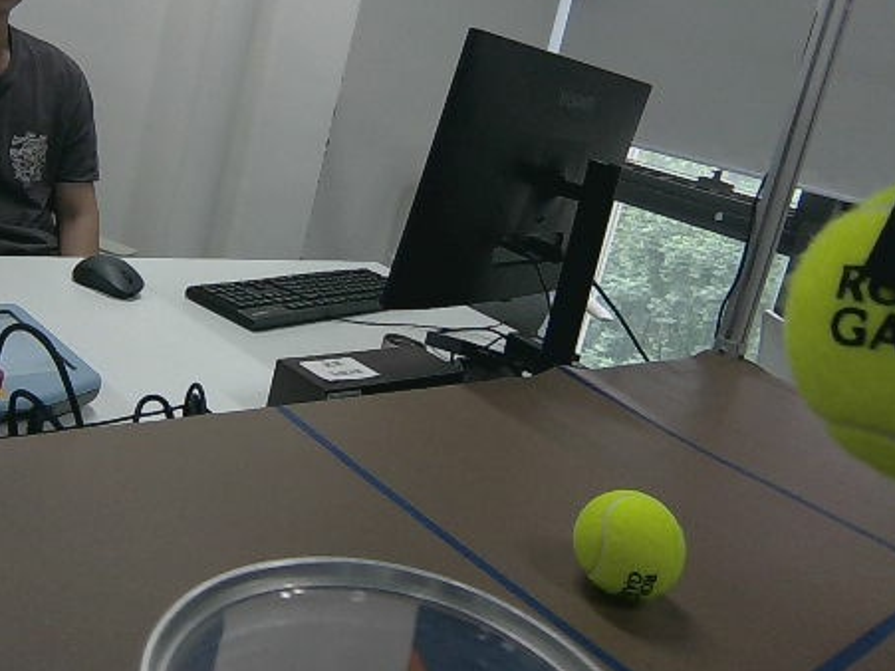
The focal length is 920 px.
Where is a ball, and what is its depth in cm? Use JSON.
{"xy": [626, 536], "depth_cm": 57.6}
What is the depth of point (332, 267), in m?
1.651
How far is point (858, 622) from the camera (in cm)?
63.3
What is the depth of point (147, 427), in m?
0.677
